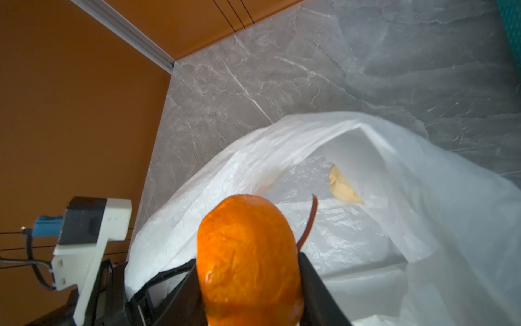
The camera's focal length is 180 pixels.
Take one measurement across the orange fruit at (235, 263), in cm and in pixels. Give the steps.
Actual size ≈ 4.1 cm
Edges: (197, 268), (297, 256)
Size in the image = √((297 - 197)² + (268 - 256)²) = 101 px
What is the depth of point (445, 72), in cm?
27.9
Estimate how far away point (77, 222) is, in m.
0.153
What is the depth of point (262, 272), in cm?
6.7
